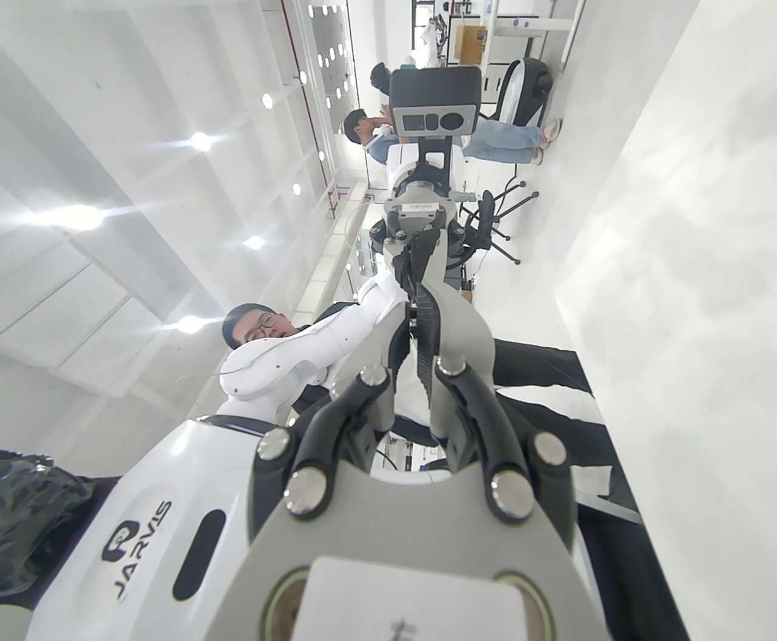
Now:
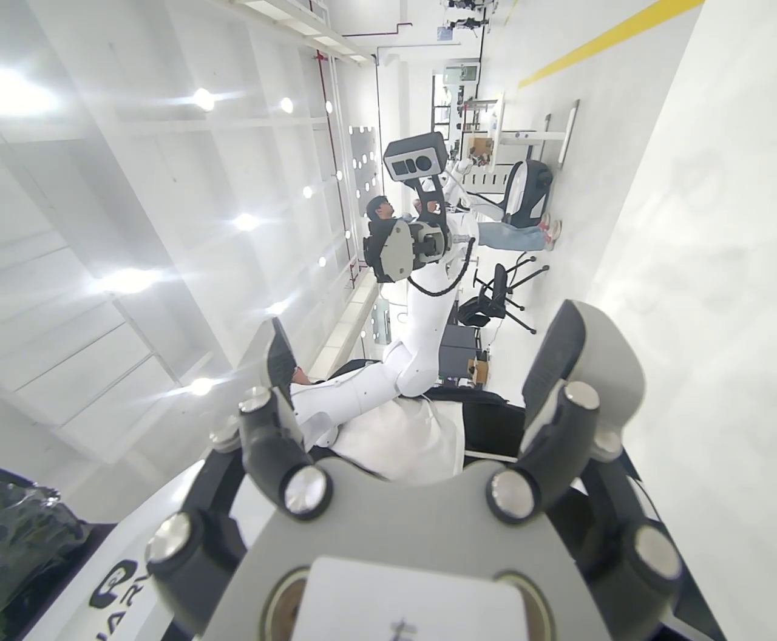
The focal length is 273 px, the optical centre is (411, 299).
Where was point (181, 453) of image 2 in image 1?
[186, 383]
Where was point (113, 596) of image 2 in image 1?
[122, 551]
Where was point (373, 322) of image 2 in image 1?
[357, 254]
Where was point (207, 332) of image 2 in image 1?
[183, 271]
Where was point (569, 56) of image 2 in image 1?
out of view
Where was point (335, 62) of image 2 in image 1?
out of view
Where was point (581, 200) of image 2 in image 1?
[583, 113]
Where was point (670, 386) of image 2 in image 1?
[641, 345]
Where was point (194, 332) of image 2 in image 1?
[169, 272]
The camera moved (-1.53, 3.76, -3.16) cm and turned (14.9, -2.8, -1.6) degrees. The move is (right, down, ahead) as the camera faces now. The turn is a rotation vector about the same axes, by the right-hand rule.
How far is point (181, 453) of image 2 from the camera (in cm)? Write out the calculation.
In image 1: (186, 383)
Lens distortion: small
Without the rotation = (186, 383) rotated by (-14.9, 2.8, 1.6) degrees = (179, 457)
Parallax in y = 457 − 453 = 4 px, too small to triangulate
Depth by eye ≈ 341.0 cm
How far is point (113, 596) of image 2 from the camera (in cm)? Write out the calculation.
In image 1: (122, 551)
Lens distortion: too large to triangulate
Depth by eye ≈ 24.4 cm
